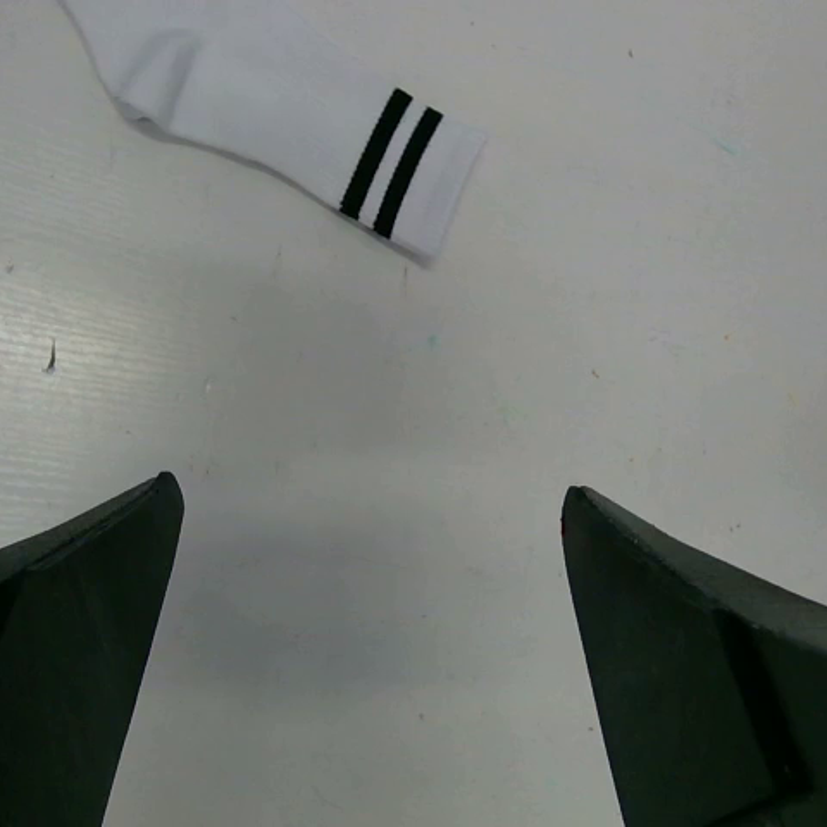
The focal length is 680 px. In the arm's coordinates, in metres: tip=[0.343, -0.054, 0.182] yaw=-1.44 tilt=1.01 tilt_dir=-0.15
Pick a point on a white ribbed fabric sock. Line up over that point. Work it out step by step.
White ribbed fabric sock: pixel (233, 76)
Spot straight below the gripper: (232, 479)
Error right in the image ≈ -0.009 m
Error up in the image ≈ 0.179 m
Image right, in the arm's axes = (cos(yaw), sin(yaw)) = (cos(-1.44), sin(-1.44)) = (0.130, -0.991)
Image up, in the arm's axes = (-sin(yaw), cos(yaw)) = (0.991, 0.130)
Move = error right × image right + error up × image up = -0.009 × (0.130, -0.991) + 0.179 × (0.991, 0.130) = (0.176, 0.032) m
Goal = tip + move = (0.343, -0.054) + (0.176, 0.032) = (0.519, -0.022) m
Length of the move = √(0.176² + 0.032²) = 0.179 m
Lined up already (within 0.02 m)? 0.179 ≥ 0.02, so no
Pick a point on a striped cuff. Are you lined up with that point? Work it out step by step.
Striped cuff: pixel (417, 162)
Spot straight below the gripper: (232, 479)
Error right in the image ≈ 0.081 m
Error up in the image ≈ 0.156 m
Image right, in the arm's axes = (cos(yaw), sin(yaw)) = (cos(-1.44), sin(-1.44)) = (0.130, -0.991)
Image up, in the arm's axes = (-sin(yaw), cos(yaw)) = (0.991, 0.130)
Move = error right × image right + error up × image up = 0.081 × (0.130, -0.991) + 0.156 × (0.991, 0.130) = (0.165, -0.060) m
Goal = tip + move = (0.343, -0.054) + (0.165, -0.060) = (0.508, -0.114) m
Length of the move = √(0.165² + (-0.060)²) = 0.176 m
Lined up (within 0.02 m)? 0.176 ≥ 0.02, so no
